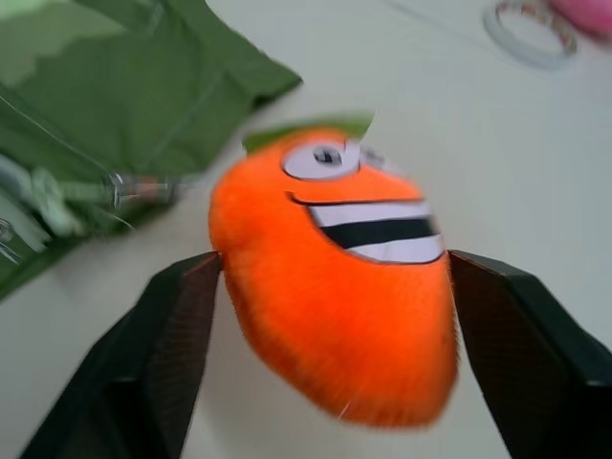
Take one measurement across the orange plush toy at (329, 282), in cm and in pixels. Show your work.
Real size ≈ 5.7 cm
Edges: (236, 314), (443, 244)
Size in the image = √((443 - 236)² + (314 - 244)²) = 219 px
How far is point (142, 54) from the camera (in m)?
0.21
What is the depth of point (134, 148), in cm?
18.1
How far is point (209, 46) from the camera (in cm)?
23.0
